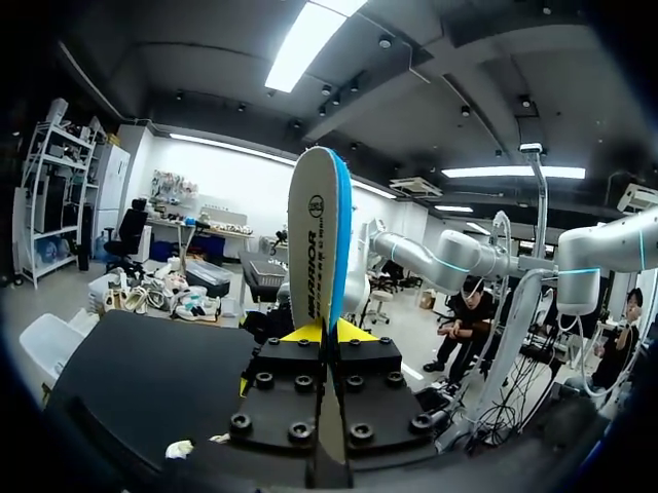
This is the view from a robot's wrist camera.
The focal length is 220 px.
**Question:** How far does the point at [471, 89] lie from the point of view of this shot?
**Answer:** 1.958 meters.

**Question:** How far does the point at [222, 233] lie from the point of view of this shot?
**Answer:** 4.077 meters.

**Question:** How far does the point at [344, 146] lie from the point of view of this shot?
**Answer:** 4.960 meters.

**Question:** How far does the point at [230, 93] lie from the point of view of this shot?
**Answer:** 3.154 meters.

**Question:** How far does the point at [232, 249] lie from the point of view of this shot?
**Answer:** 4.474 meters.

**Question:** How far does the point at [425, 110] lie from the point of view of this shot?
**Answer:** 2.908 meters.

